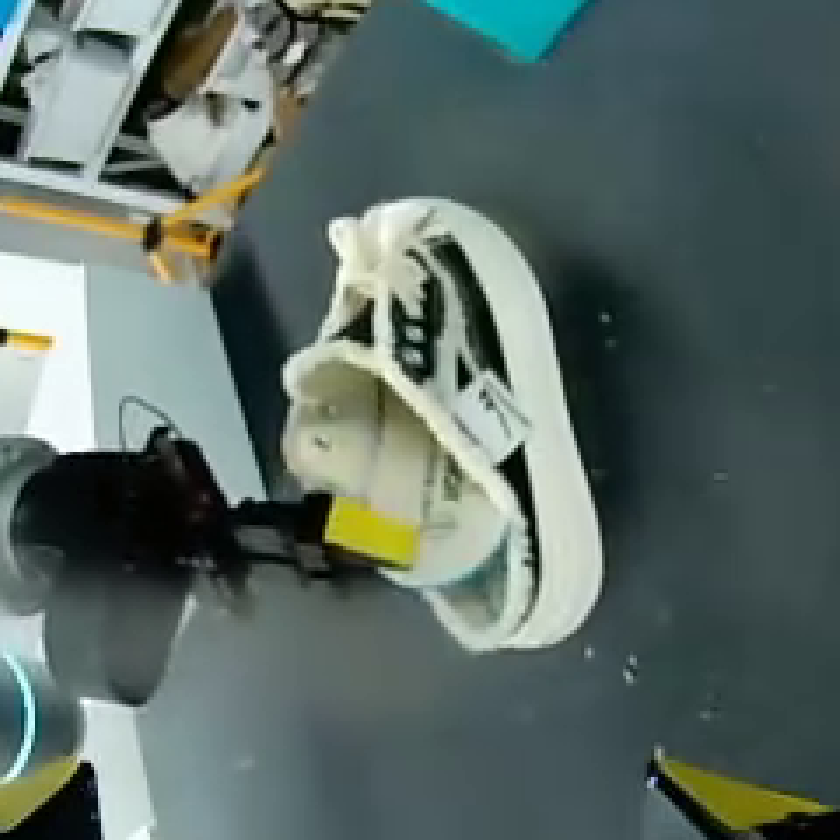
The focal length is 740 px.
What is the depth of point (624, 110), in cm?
32.3
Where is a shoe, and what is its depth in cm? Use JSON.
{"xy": [505, 575], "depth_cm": 30.7}
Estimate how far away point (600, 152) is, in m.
0.34
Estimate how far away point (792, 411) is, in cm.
25.2
